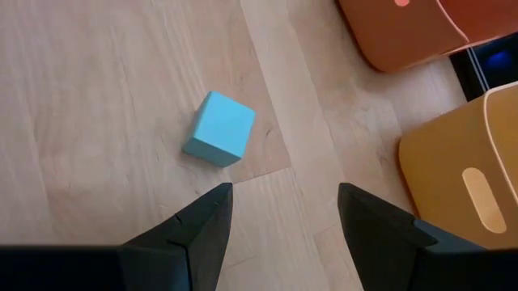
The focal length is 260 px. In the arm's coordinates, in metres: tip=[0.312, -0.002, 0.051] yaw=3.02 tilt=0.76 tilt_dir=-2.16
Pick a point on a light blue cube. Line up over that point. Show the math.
Light blue cube: at (216, 141)
Where the gripper would land: (236, 204)
Error right in the image ≈ -0.023 m
Error up in the image ≈ 0.028 m
Image right, in the arm's axes = (cos(yaw), sin(yaw)) = (cos(3.02), sin(3.02)) = (-0.993, 0.121)
Image up, in the arm's axes = (-sin(yaw), cos(yaw)) = (-0.121, -0.993)
Move = error right · image right + error up · image up = -0.023 · (-0.993, 0.121) + 0.028 · (-0.121, -0.993) = (0.019, -0.031) m
Target = tip + move = (0.312, -0.002) + (0.019, -0.031) = (0.331, -0.033) m
Length of the move = √(0.019² + (-0.031)²) = 0.036 m
Lined up before the move (within 0.02 m)? 0.036 ≥ 0.02, so no
